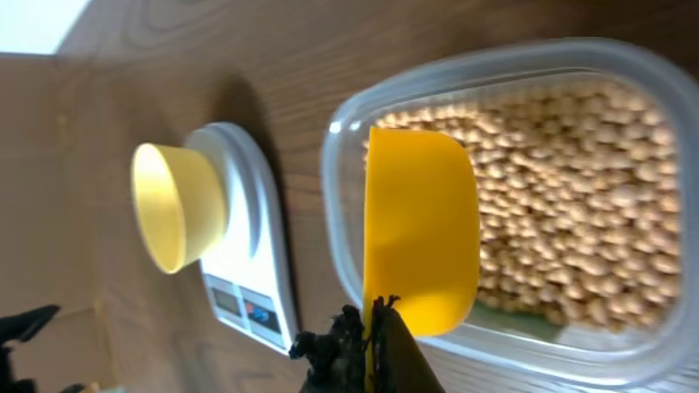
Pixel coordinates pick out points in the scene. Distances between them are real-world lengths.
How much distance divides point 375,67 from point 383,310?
0.22 metres

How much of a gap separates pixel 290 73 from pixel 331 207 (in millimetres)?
166

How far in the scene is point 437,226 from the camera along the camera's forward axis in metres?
0.12

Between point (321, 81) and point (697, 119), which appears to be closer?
point (697, 119)

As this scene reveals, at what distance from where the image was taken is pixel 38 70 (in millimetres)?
957

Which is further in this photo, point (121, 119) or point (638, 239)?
point (121, 119)

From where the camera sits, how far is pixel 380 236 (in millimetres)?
110

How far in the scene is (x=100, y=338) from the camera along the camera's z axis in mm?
1050

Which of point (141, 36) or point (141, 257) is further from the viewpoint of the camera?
point (141, 257)

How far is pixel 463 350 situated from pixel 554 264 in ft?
0.17

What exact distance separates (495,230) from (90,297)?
3.645 feet

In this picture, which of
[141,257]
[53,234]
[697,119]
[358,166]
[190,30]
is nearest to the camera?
[697,119]

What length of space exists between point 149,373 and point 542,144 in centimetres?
87.1

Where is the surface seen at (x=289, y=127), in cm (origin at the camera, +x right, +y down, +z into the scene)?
(-5.0, -5.8, 36.1)

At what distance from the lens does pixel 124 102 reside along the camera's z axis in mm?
661

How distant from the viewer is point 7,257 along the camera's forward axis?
0.93 meters

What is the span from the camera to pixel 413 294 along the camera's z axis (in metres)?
0.11

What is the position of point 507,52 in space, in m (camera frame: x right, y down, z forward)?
(0.055, -0.051, 0.149)

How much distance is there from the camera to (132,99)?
62.8 centimetres

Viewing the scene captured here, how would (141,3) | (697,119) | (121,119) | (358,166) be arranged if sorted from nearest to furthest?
(697,119)
(358,166)
(141,3)
(121,119)

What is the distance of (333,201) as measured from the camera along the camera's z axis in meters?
0.22

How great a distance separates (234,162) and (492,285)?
249 mm

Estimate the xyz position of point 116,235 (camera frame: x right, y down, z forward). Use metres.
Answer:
(-0.445, 0.075, 0.820)
